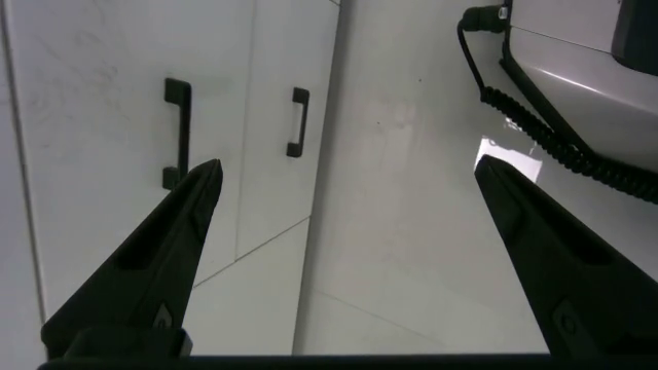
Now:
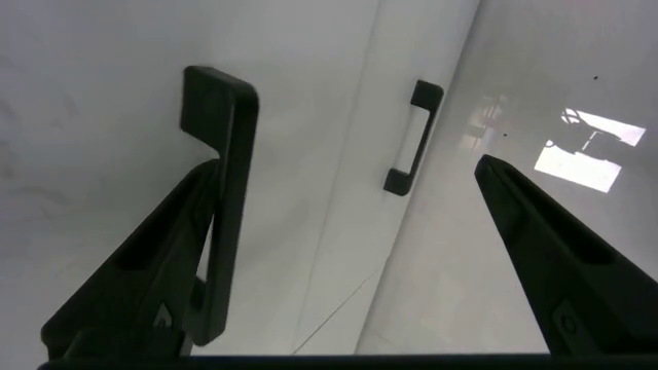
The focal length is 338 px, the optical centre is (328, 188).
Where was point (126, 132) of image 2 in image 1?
[153, 109]
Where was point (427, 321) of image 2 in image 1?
[354, 273]
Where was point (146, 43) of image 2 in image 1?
[159, 79]
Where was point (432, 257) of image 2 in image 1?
[349, 222]
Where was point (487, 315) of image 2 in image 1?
[392, 257]
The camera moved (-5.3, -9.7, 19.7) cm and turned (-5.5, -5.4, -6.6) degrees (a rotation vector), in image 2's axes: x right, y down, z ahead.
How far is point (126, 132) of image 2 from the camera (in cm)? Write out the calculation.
Same point in image 1: (153, 109)
Lens distortion: small
Without the rotation = (153, 109) rotated by (5.5, 5.4, 6.6) degrees = (199, 60)
Parallax in x = 199 - 126 = 73 px
Pixels from centre = 199 - 328 = -129 px
Depth = (focal length × move right - pixels from centre × move ahead) / parallax = (338 × (-5.3) - (-129) × 19.7) / 73 = (-1791.4 - (-2541.3)) / 73 = 749.9 / 73 = 10.3 cm
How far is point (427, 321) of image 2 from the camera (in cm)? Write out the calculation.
Same point in image 1: (354, 273)
Lens distortion: small
Without the rotation = (354, 273) rotated by (5.5, 5.4, 6.6) degrees = (377, 244)
Parallax in y = 244 - 321 = -77 px
Pixels from centre = 244 - 188 = 56 px
Depth = (focal length × move down - pixels from centre × move ahead) / parallax = (338 × (-9.7) - 56 × 19.7) / (-77) = (-3278.6 - 1103.2) / (-77) = -4381.8 / (-77) = 56.9 cm
